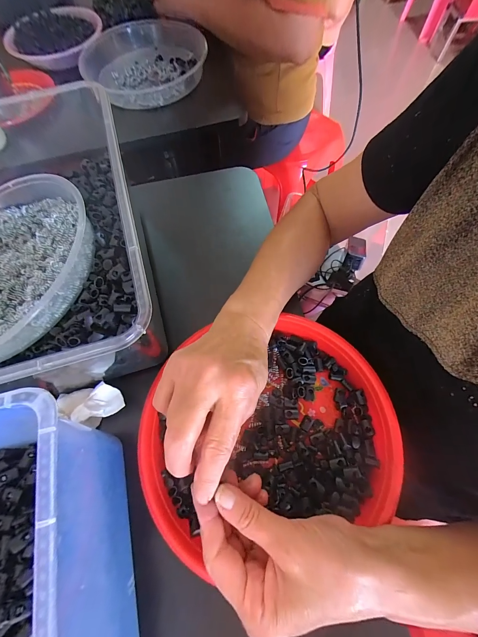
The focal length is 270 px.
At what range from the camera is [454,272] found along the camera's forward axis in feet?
0.709

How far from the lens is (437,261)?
0.747 feet

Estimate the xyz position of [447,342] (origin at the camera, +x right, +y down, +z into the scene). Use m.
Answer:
(0.170, 0.020, 0.217)

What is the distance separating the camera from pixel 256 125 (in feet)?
2.247

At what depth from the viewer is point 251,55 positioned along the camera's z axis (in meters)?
0.536

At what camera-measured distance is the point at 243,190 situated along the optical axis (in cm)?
46.3

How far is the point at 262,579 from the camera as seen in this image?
16.9 centimetres

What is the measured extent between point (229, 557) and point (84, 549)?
94 millimetres

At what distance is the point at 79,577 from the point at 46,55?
30.27 inches

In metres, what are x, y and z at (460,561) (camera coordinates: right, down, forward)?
(0.161, 0.177, 0.194)

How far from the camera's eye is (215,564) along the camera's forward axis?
0.168 meters

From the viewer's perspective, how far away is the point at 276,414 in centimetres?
27.3

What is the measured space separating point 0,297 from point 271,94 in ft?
2.472

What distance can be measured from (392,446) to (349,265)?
0.619 metres

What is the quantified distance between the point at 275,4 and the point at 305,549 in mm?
688

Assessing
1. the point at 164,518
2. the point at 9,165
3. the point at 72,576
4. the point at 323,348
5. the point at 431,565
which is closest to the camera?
the point at 72,576

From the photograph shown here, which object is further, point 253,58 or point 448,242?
point 253,58

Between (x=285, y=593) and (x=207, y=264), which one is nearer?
(x=285, y=593)

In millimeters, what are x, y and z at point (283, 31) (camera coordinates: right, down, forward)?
(80, -518, 481)

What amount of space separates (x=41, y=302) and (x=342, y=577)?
0.311 meters

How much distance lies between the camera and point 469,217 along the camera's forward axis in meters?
0.193

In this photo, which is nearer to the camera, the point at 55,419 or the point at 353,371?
the point at 55,419

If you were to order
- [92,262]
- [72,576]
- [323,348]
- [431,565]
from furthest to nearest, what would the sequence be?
1. [323,348]
2. [92,262]
3. [431,565]
4. [72,576]
